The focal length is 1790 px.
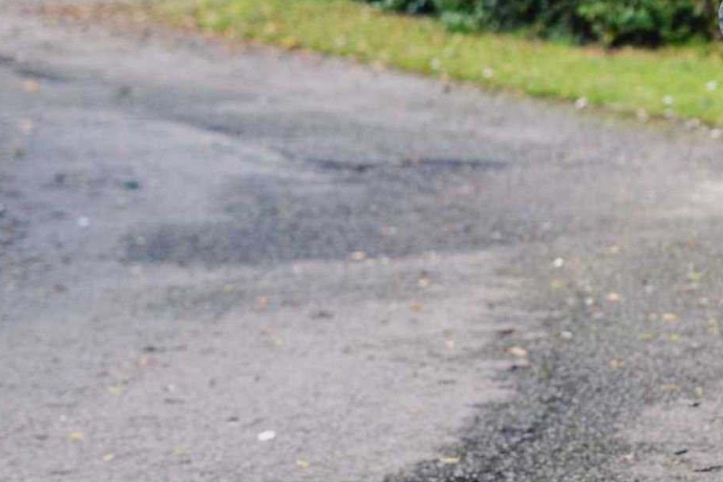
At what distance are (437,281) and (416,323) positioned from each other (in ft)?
3.08

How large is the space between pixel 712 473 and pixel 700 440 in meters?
0.42

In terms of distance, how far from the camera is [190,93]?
52.8 ft

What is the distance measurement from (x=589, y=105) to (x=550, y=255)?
5.61m

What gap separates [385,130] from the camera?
14.1m

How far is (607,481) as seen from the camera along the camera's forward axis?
18.3 feet

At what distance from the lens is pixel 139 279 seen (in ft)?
30.6

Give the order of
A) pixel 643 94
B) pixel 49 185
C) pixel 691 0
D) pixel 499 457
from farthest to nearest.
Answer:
pixel 691 0, pixel 643 94, pixel 49 185, pixel 499 457

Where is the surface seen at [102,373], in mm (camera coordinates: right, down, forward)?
(-1044, 533, 7399)

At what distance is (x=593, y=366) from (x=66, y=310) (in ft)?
9.11

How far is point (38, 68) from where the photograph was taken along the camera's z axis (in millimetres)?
17467

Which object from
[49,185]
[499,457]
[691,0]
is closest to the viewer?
[499,457]

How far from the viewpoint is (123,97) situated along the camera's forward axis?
15805 millimetres

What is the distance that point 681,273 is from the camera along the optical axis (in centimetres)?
887

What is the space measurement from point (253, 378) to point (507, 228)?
135 inches

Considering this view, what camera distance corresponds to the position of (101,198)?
11.5m

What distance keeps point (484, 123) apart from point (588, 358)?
713cm

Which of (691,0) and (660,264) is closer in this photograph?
(660,264)

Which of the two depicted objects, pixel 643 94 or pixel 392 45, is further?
pixel 392 45

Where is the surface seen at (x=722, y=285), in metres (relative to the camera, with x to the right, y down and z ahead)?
(1.73, 0.22, 8.53)

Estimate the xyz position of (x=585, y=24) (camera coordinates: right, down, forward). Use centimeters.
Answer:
(234, -227, 1862)

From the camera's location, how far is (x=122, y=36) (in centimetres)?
2017
